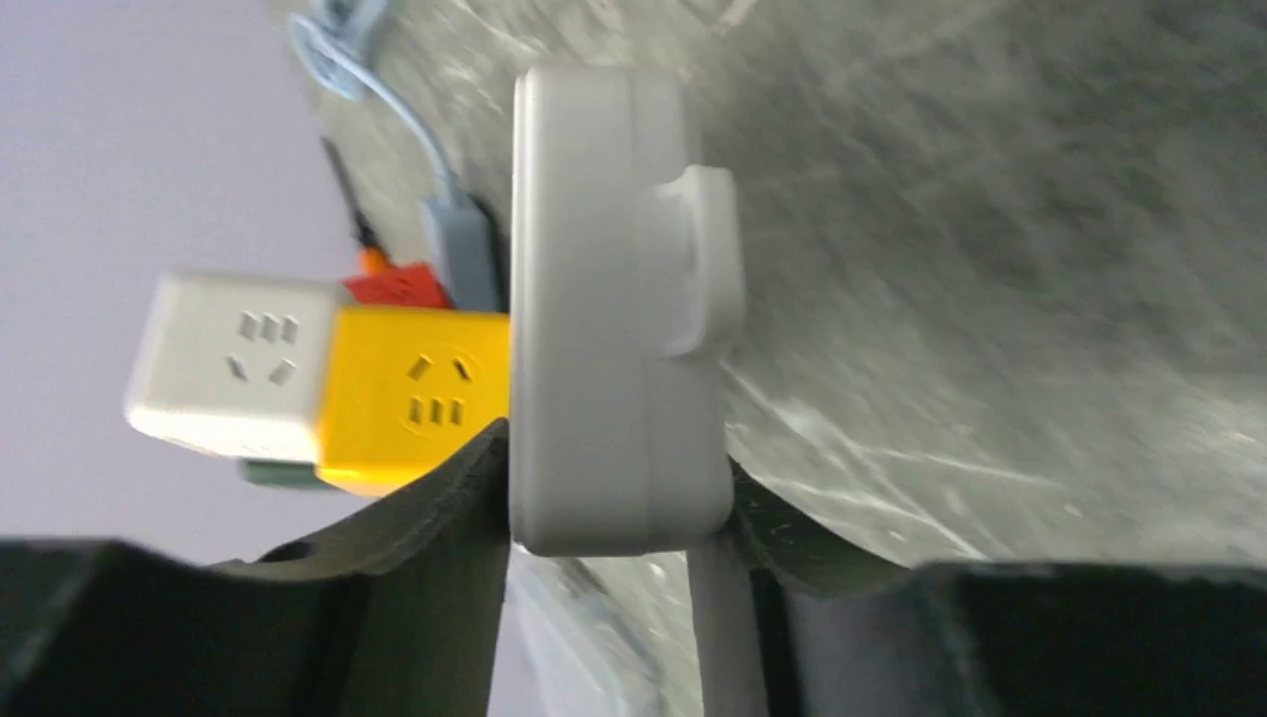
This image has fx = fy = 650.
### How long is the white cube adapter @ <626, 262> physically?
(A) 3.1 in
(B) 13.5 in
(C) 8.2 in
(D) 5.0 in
A

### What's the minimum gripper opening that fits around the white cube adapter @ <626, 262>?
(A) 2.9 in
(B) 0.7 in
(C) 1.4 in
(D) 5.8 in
C

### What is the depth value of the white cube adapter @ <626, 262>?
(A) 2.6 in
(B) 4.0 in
B

